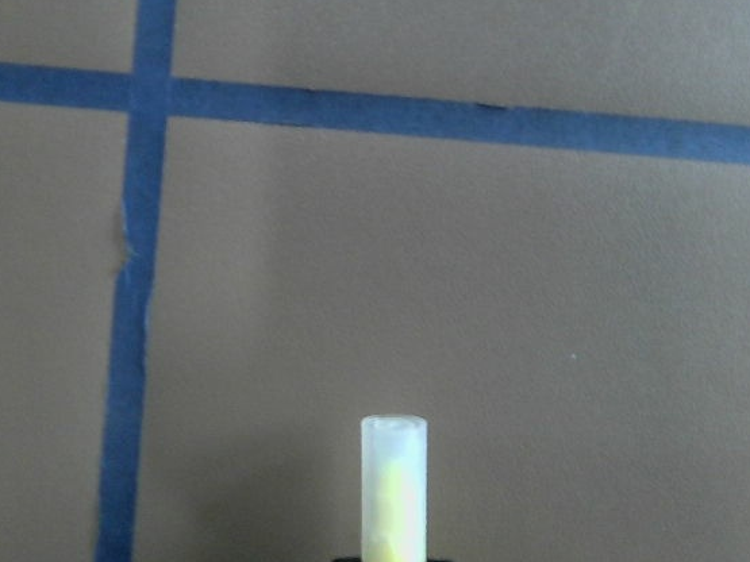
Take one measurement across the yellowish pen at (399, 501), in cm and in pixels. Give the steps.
Actual span ≈ 1.4 cm
Edges: (361, 501), (426, 501)
Apparent span = 426 - 361 = 65 px
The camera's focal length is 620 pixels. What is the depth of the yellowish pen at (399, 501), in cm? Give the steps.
Depth = focal length × actual span / apparent span = 620 × 1.4 / 65 = 13.4 cm
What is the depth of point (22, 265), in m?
0.164
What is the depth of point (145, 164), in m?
0.165
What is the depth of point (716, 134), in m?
0.167
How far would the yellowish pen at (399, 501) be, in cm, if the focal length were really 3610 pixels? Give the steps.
Depth = focal length × actual span / apparent span = 3610 × 1.4 / 65 = 77.8 cm
